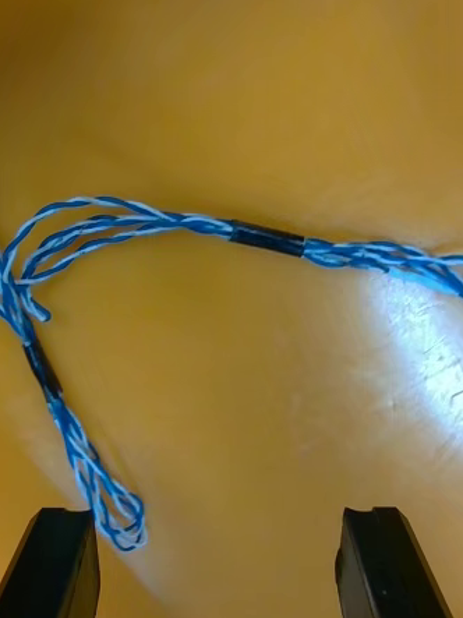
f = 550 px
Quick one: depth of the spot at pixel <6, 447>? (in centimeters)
It's 16.7 centimeters away.

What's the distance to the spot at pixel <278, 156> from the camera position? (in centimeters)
Depth: 13.8 centimeters.

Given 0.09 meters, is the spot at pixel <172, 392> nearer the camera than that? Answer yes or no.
No

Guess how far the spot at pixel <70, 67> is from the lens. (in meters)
Depth: 0.126 meters.

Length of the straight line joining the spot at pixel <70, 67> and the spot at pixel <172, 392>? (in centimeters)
Approximately 9.2 centimeters.

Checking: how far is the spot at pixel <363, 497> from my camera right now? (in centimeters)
Around 18.3 centimeters.

